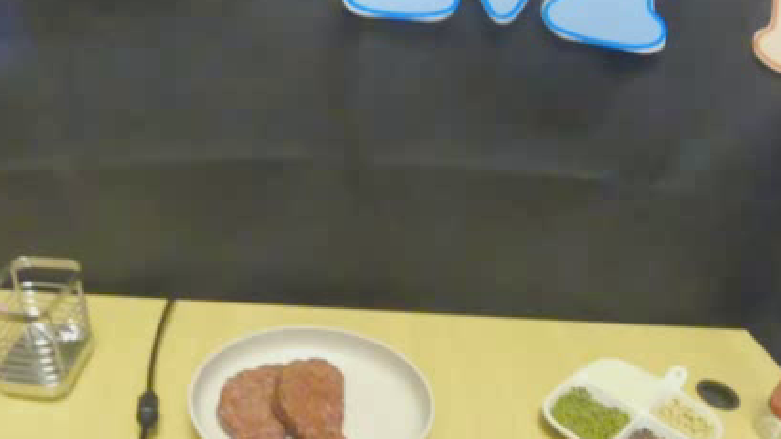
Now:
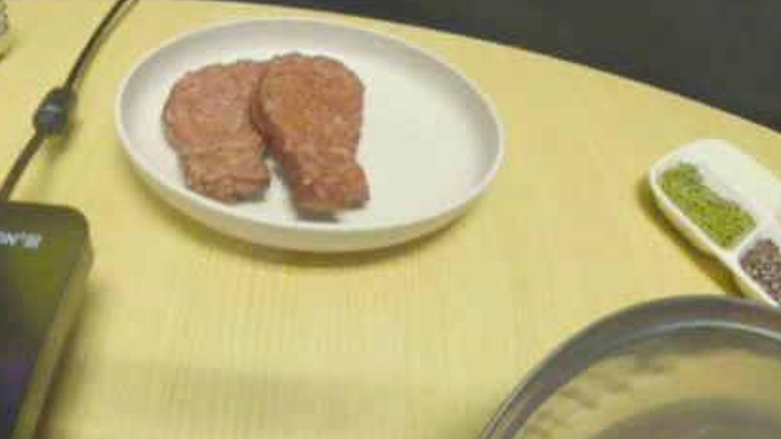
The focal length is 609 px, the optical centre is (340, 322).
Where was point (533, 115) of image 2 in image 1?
[460, 375]
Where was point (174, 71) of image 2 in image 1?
[220, 378]
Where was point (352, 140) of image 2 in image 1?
[338, 420]
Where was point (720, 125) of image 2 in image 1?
[615, 338]
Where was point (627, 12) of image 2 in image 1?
[530, 268]
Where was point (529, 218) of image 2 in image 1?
out of view
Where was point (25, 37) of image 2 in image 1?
[102, 337]
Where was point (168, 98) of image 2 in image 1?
[219, 399]
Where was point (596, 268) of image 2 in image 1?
out of view
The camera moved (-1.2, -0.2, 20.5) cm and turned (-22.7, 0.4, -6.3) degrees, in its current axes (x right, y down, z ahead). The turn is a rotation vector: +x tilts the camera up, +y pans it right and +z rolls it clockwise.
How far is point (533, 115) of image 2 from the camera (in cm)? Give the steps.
Same point in image 1: (460, 375)
Lens distortion: too large to triangulate
Depth by eye ≈ 41.0 cm
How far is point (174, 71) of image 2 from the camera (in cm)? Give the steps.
Same point in image 1: (220, 378)
Lens distortion: too large to triangulate
Depth by eye ≈ 33.8 cm
